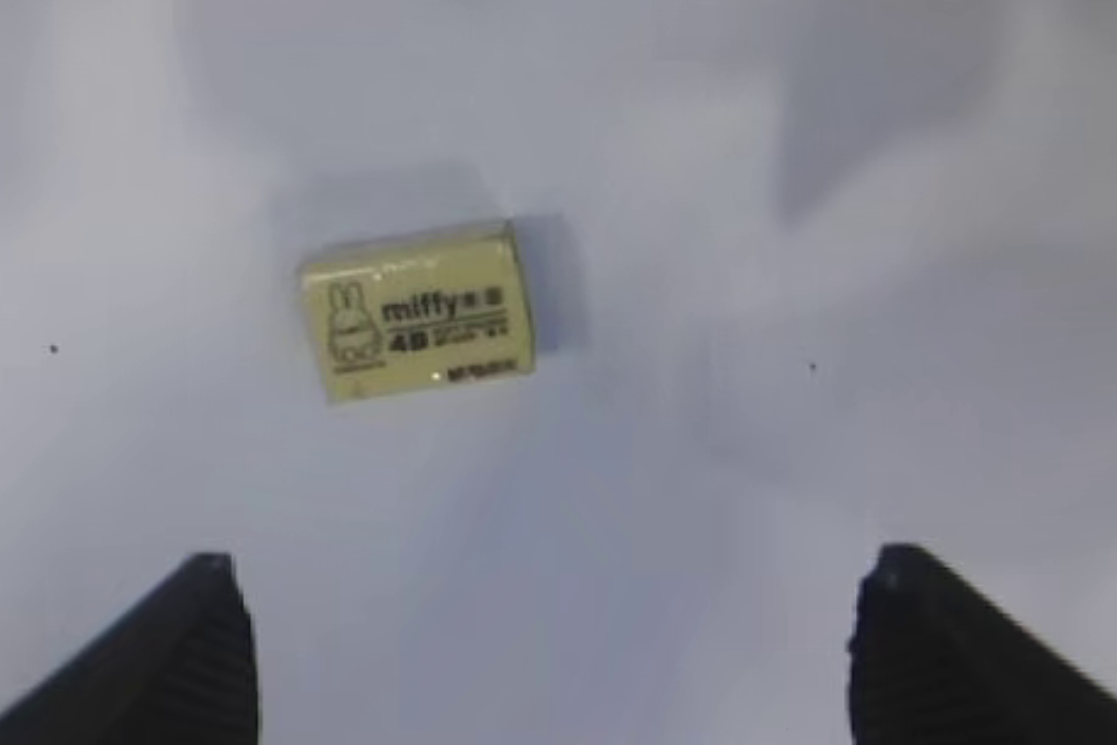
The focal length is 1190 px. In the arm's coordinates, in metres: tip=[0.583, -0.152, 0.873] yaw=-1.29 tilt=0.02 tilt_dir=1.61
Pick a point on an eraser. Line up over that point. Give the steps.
Eraser: pixel (419, 312)
Spot straight below the gripper: (549, 304)
Error right in the picture ~ -0.019 m
Error up in the picture ~ 0.003 m
Picture right, in the arm's axes = (cos(yaw), sin(yaw)) = (cos(-1.29), sin(-1.29)) = (0.277, -0.961)
Picture up, in the arm's axes = (-sin(yaw), cos(yaw)) = (0.961, 0.277)
Move = error right * picture right + error up * picture up = -0.019 * (0.277, -0.961) + 0.003 * (0.961, 0.277) = (-0.002, 0.019) m
Target = tip + move = (0.583, -0.152) + (-0.002, 0.019) = (0.581, -0.133) m
Length of the move = sqrt((-0.002)**2 + 0.019**2) = 0.019 m
Lined up to begin with (within 0.02 m)? 0.019 < 0.02, so yes
